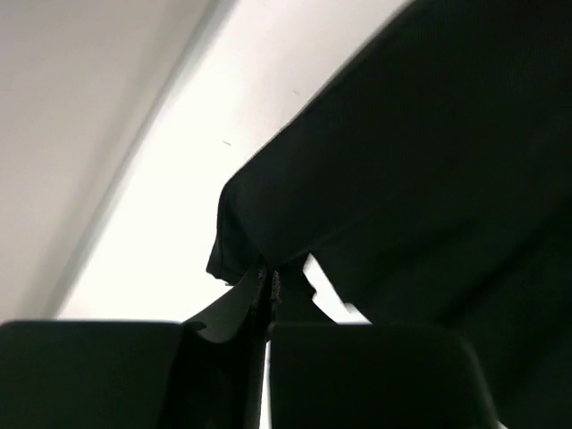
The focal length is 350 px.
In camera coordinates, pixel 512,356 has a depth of 0.264 m.
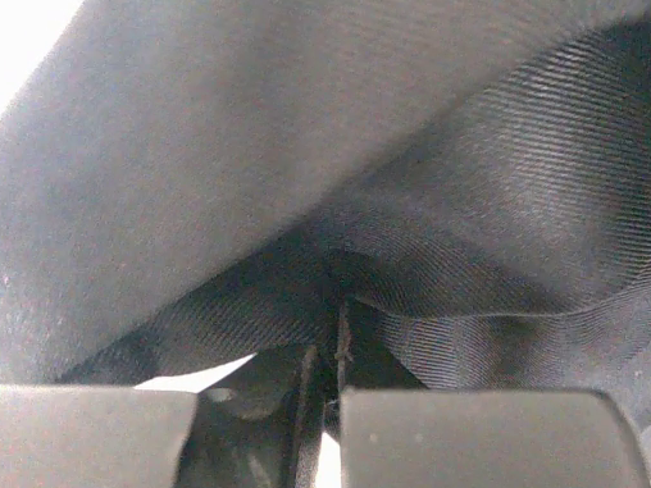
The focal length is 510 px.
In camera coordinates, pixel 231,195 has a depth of 0.081 m.
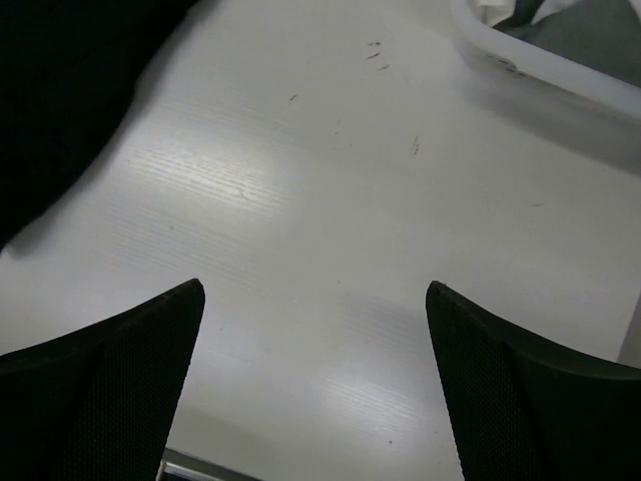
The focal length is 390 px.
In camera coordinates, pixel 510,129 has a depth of 0.346 m.
